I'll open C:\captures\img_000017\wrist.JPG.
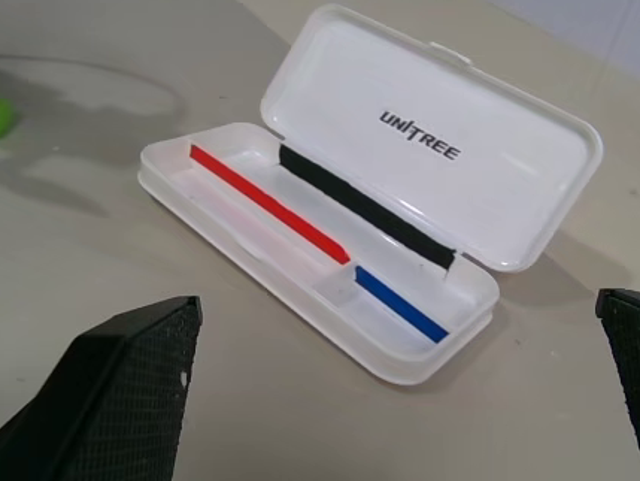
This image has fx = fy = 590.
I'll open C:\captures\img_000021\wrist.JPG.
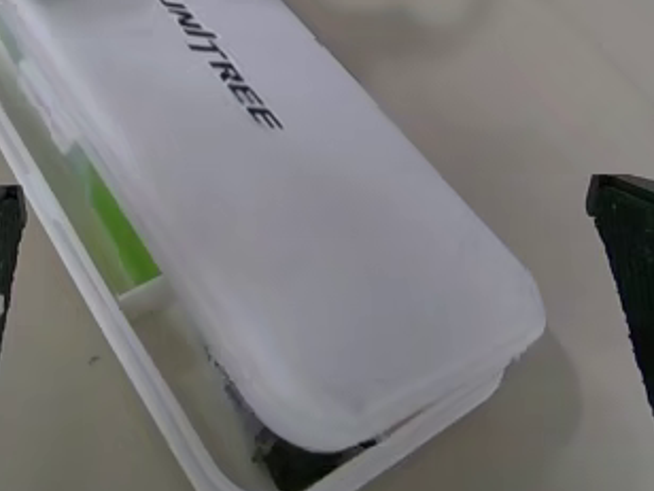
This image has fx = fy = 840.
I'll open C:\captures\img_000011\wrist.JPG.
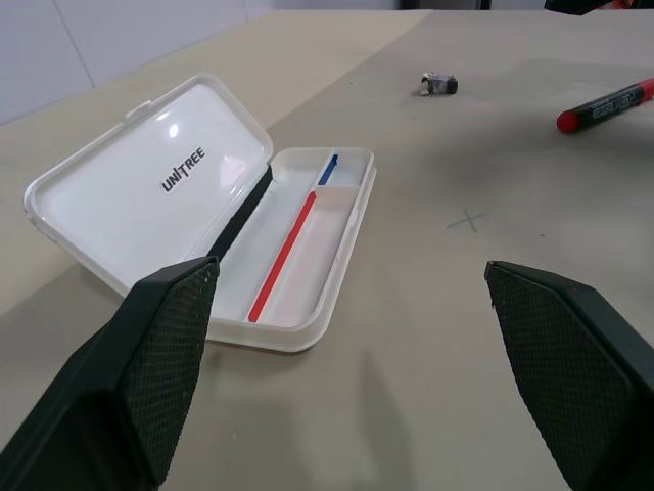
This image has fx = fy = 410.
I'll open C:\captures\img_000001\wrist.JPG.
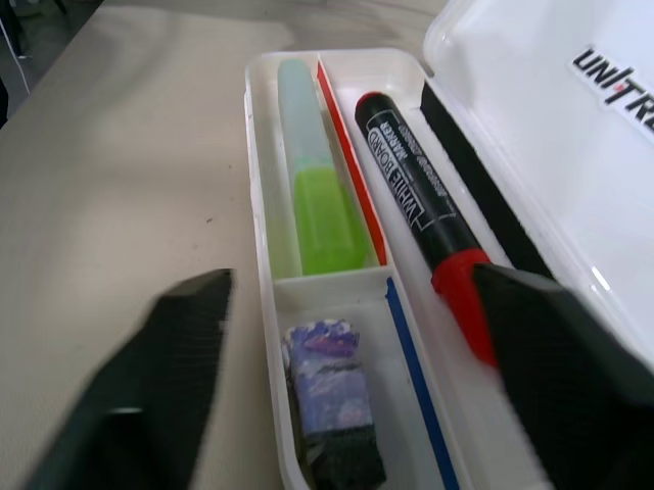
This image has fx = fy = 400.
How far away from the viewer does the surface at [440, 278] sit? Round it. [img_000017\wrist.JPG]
31 centimeters
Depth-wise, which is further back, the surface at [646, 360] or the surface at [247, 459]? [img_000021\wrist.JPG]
the surface at [247, 459]
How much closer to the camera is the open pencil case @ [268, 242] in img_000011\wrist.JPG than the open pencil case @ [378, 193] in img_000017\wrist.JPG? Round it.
7 centimeters
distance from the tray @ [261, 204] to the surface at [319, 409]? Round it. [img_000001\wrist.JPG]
8 centimeters
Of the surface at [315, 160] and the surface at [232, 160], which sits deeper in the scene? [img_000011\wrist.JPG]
the surface at [315, 160]
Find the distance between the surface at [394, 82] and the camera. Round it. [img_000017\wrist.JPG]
34 centimeters
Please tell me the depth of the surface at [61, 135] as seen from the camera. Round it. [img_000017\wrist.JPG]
38 centimeters
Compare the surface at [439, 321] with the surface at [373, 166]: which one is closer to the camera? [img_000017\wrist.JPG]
the surface at [439, 321]
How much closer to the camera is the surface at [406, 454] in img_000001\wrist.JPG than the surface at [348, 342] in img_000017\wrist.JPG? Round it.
15 centimeters
